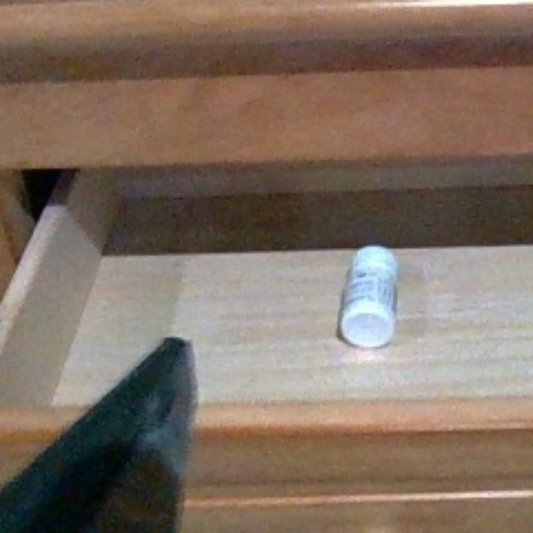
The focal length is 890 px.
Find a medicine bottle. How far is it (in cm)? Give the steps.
Pixel: (369, 294)
Endpoints: (342, 294), (397, 300)
Size in the image = √((397 - 342)² + (300 - 294)²) = 55 px
Real size ≈ 3.0 cm
Depth = focal length × real size / size in the image = 890 × 3.0 / 55 = 48.5 cm
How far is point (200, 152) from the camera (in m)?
0.440
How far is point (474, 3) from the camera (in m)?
0.381
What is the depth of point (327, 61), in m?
0.412
